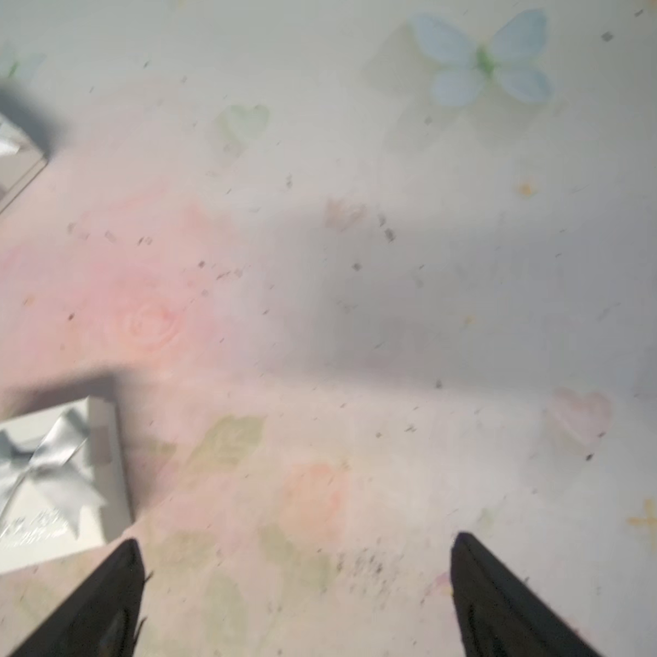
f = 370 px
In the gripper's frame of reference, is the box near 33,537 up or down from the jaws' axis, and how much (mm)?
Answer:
86 down
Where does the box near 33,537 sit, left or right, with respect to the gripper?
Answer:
left
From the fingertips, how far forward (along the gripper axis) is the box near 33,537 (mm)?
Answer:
67
